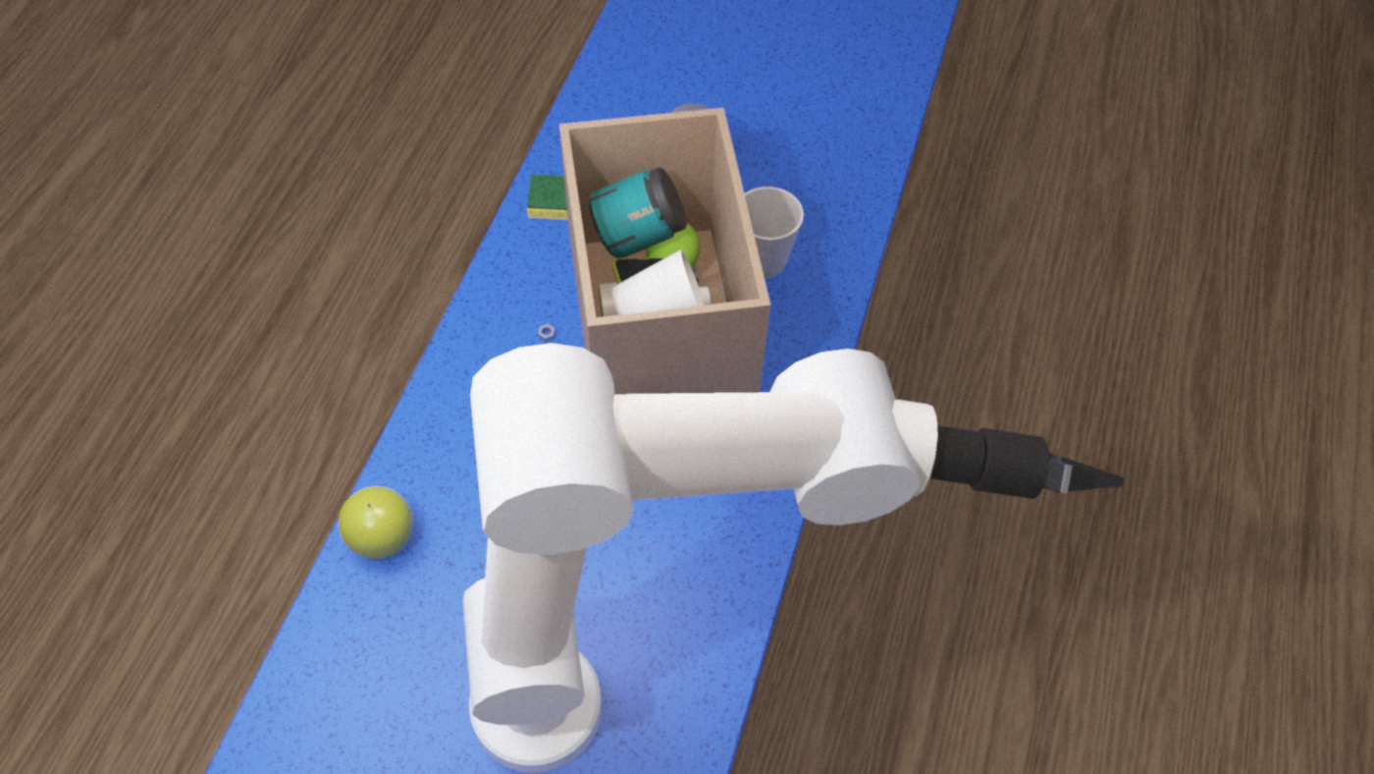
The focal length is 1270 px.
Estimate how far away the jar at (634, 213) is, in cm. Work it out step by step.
True size ≈ 11.0 cm
Edges: (595, 230), (678, 195)
Size in the image = √((678 - 595)² + (230 - 195)²) = 90 px
Distance from the camera = focal length · true size / size in the image = 1270 · 11.0 / 90 = 155.2 cm
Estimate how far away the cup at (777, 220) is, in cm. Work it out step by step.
True size ≈ 9.9 cm
Edges: (769, 187), (787, 259)
Size in the image = √((787 - 769)² + (259 - 187)²) = 74 px
Distance from the camera = focal length · true size / size in the image = 1270 · 9.9 / 74 = 169.9 cm
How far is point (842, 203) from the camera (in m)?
1.76
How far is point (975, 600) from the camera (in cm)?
220.0
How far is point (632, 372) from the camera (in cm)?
145.9
